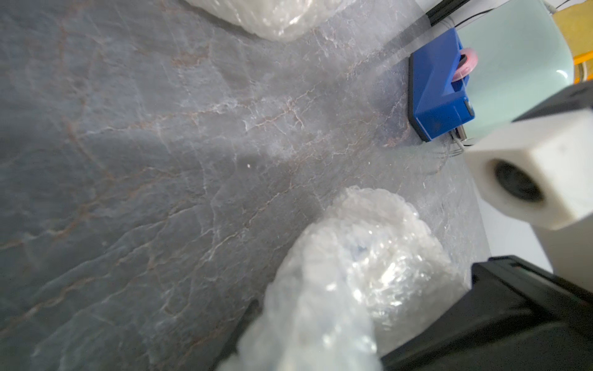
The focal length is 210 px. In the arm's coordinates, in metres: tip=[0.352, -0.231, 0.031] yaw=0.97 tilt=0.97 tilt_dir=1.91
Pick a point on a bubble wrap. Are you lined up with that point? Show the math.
Bubble wrap: at (338, 316)
Spot straight below the gripper: (266, 295)
Gap right in the picture ≈ -0.001 m
Gap up in the picture ≈ 0.002 m
Picture right, in the arm's axes = (cos(yaw), sin(yaw)) = (cos(0.97), sin(0.97)) = (0.565, 0.825)
Picture up, in the arm's axes = (-sin(yaw), cos(yaw)) = (-0.825, 0.565)
Move = gap right * picture right + gap up * picture up = -0.001 * (0.565, 0.825) + 0.002 * (-0.825, 0.565) = (-0.002, 0.000) m
Goal = tip + move = (0.352, -0.231) + (-0.002, 0.000) = (0.350, -0.231) m
Length of the move = sqrt((-0.002)^2 + 0.000^2) = 0.002 m
Lined up (within 0.02 m)? 0.002 < 0.02, so yes
